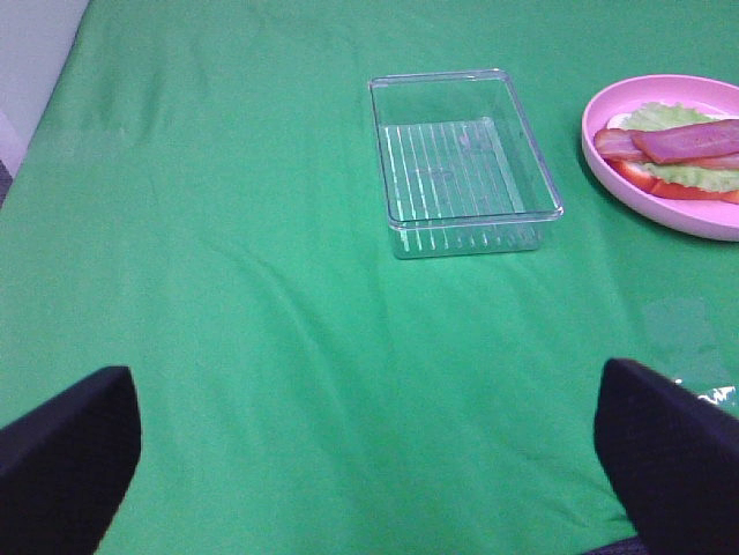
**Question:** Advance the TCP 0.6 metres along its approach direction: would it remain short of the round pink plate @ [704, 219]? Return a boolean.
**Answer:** False

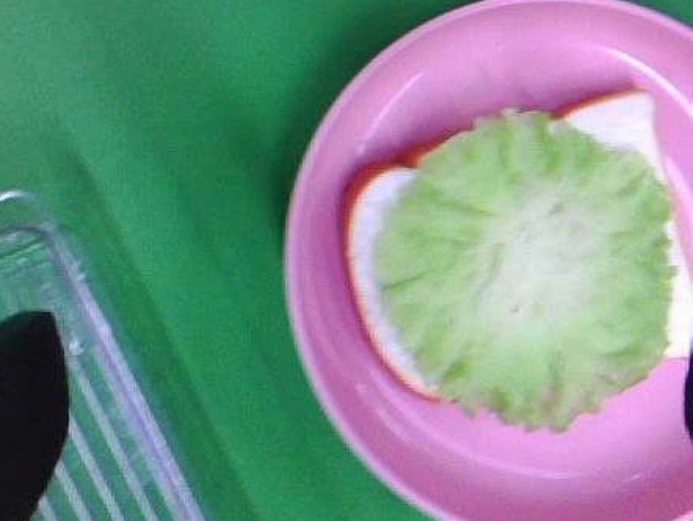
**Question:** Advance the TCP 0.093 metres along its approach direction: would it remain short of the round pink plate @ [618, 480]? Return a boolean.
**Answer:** True

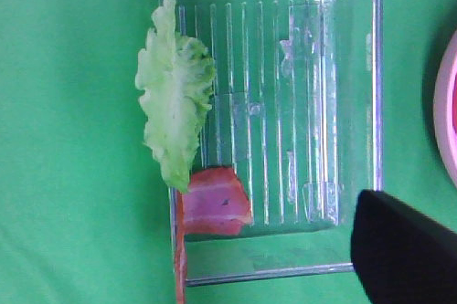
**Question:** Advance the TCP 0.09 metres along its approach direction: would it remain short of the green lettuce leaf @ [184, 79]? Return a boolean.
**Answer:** True

